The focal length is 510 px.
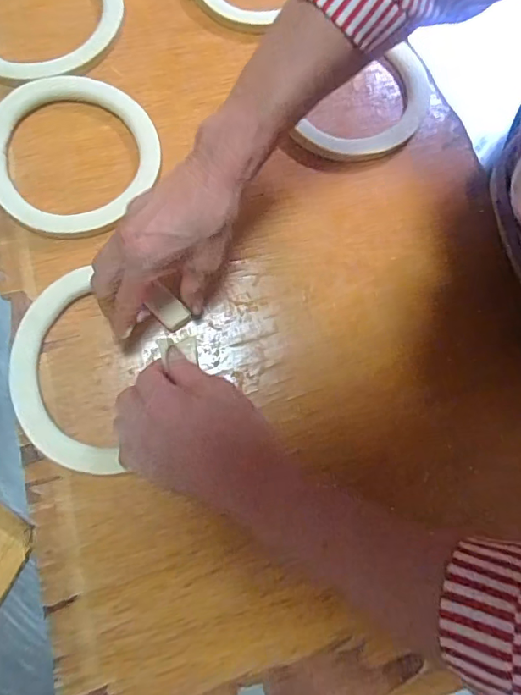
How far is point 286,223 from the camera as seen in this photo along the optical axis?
17.35 inches

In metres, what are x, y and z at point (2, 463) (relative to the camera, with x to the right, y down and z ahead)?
(-0.200, 0.086, 0.396)

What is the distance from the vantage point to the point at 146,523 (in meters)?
0.40

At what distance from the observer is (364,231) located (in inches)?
17.83

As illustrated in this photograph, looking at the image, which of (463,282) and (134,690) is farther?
(463,282)

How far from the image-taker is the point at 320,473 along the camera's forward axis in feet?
1.39

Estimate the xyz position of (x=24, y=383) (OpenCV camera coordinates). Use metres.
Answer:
(-0.183, 0.026, 0.389)

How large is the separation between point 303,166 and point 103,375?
254 millimetres

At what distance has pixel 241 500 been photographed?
410mm

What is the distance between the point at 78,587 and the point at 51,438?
0.348ft

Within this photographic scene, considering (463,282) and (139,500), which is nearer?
(139,500)

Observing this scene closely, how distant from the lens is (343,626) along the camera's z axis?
40.6cm

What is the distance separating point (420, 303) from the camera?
1.480 feet

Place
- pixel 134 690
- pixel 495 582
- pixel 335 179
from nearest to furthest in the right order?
1. pixel 495 582
2. pixel 134 690
3. pixel 335 179

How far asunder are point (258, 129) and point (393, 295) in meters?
0.21

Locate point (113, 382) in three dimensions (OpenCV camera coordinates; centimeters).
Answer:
(-11.9, 2.5, 40.9)

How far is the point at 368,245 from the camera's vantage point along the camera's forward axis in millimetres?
452

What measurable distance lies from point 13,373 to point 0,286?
81 millimetres

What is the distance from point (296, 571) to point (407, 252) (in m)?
0.28

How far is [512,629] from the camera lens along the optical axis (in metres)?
0.25

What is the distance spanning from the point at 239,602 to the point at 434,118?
0.45 metres

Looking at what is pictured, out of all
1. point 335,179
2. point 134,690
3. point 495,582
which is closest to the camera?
point 495,582

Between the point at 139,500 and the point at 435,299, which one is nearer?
the point at 139,500
